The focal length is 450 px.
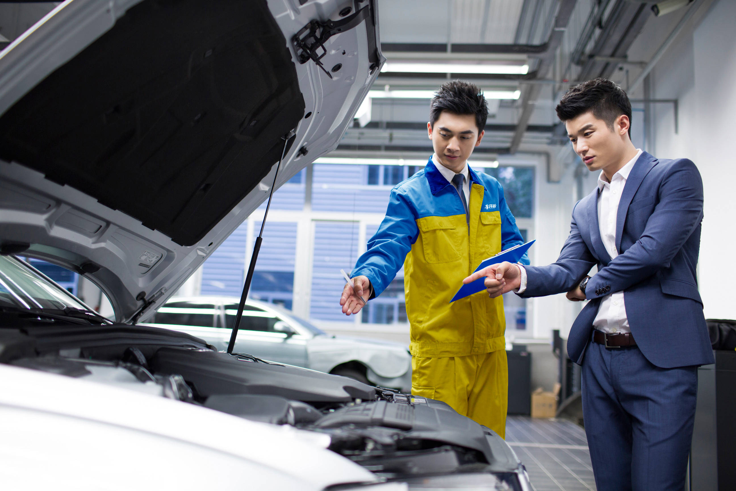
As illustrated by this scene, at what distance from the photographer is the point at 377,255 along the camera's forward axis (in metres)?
1.65

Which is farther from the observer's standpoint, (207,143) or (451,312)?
(451,312)

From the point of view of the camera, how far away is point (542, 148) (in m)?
7.66

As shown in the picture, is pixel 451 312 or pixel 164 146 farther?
pixel 451 312

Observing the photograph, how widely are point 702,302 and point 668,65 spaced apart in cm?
472

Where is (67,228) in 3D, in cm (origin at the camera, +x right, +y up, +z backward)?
(-90, 5, -137)

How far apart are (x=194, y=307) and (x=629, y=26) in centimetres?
534

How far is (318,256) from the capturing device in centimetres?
793

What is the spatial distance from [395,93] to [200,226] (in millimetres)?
3855

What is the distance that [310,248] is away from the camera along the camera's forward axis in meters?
7.91

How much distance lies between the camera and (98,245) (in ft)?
4.82

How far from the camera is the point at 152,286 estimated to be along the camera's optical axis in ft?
5.70

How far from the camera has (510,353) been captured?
5922 millimetres

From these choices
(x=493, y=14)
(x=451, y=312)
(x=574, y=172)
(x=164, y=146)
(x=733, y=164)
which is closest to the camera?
(x=164, y=146)

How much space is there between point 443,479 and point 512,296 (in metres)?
7.03

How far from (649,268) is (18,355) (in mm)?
1506

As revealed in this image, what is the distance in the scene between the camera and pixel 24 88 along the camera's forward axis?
0.80 metres

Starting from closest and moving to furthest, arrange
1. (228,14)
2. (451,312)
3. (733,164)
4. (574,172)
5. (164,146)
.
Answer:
(228,14), (164,146), (451,312), (733,164), (574,172)

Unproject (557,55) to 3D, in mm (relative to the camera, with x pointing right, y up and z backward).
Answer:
(2533, 2533, -6070)

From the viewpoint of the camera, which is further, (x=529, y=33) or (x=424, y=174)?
(x=529, y=33)

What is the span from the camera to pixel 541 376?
6.62 meters

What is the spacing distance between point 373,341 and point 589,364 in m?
3.99

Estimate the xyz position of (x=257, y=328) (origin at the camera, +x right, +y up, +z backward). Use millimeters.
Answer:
(-1282, -968, -5285)
